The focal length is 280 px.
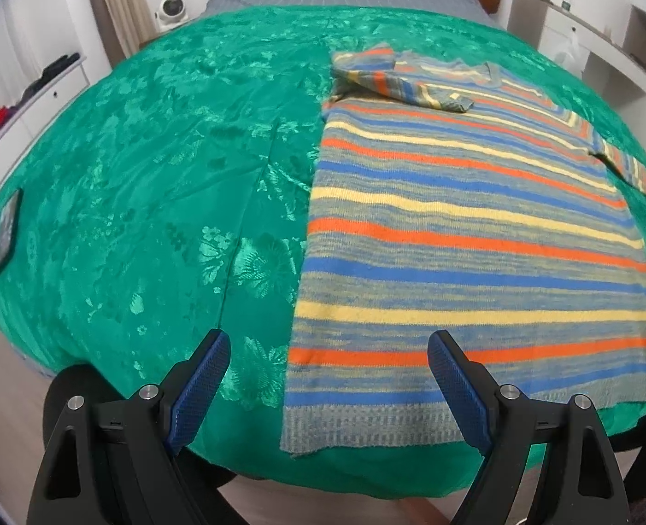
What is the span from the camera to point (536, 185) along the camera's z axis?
7.64 inches

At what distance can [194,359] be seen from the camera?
87 mm

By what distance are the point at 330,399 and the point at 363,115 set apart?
0.243m

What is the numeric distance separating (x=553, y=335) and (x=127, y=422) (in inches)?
8.63

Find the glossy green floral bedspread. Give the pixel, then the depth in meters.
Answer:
(146, 189), 0.212 meters

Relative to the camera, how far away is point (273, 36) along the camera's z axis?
0.454 meters

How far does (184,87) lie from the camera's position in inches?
13.05

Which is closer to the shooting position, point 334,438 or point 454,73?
point 334,438

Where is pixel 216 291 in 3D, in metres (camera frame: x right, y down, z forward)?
(-0.066, 0.018, 0.168)

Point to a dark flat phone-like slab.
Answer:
(5,231)

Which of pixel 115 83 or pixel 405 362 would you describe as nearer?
pixel 405 362

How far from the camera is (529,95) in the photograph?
30.3 cm

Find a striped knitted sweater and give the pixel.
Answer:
(469,236)

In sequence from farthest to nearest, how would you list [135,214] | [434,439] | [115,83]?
1. [115,83]
2. [135,214]
3. [434,439]

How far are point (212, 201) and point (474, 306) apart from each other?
19.4 cm

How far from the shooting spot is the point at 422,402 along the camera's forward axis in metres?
0.131

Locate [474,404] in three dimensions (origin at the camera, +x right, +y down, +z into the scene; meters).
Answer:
(0.044, 0.042, 0.068)

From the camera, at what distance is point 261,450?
0.131m

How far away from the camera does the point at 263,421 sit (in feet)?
0.447

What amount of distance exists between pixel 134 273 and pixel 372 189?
0.183 m
